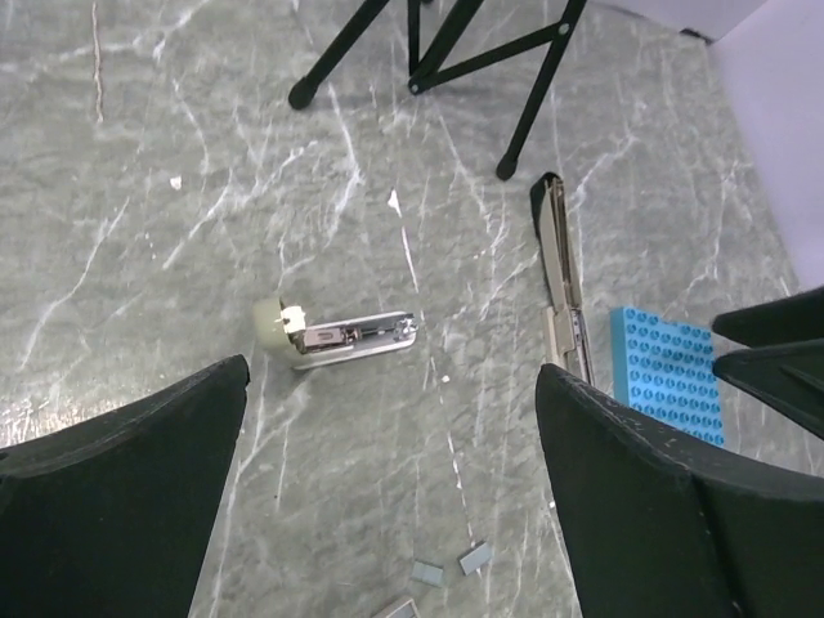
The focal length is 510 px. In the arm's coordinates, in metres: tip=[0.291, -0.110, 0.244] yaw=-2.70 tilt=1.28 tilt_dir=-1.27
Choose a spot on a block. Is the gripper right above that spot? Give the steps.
Block: pixel (477, 556)
Where the gripper would land: (261, 446)
Gap right in the image: about 0.168 m
Gap up in the image: about -0.073 m
Image right, in the arm's axes = (cos(yaw), sin(yaw)) = (cos(-2.70), sin(-2.70)) = (-0.904, -0.427)
Image up, in the arm's axes = (-sin(yaw), cos(yaw)) = (0.427, -0.904)
Move = gap right * image right + gap up * image up = 0.168 * (-0.904, -0.427) + (-0.073) * (0.427, -0.904) = (-0.183, -0.006) m
New position = tip + move = (0.291, -0.110) + (-0.183, -0.006) = (0.108, -0.116) m
Distance to move = sqrt((-0.183)^2 + (-0.006)^2) = 0.183 m
Lined up (within 0.02 m)? 0.183 >= 0.02, so no
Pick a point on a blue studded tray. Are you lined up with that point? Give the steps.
Blue studded tray: pixel (662, 359)
Where the gripper would land: (261, 446)
Gap right in the image: about 0.378 m
Gap up in the image: about 0.103 m
Image right, in the arm's axes = (cos(yaw), sin(yaw)) = (cos(-2.70), sin(-2.70)) = (-0.904, -0.427)
Image up, in the arm's axes = (-sin(yaw), cos(yaw)) = (0.427, -0.904)
Move = gap right * image right + gap up * image up = 0.378 * (-0.904, -0.427) + 0.103 * (0.427, -0.904) = (-0.298, -0.255) m
New position = tip + move = (0.291, -0.110) + (-0.298, -0.255) = (-0.007, -0.365) m
Distance to move = sqrt((-0.298)^2 + (-0.255)^2) = 0.392 m
Lined up (within 0.02 m)? 0.392 >= 0.02, so no
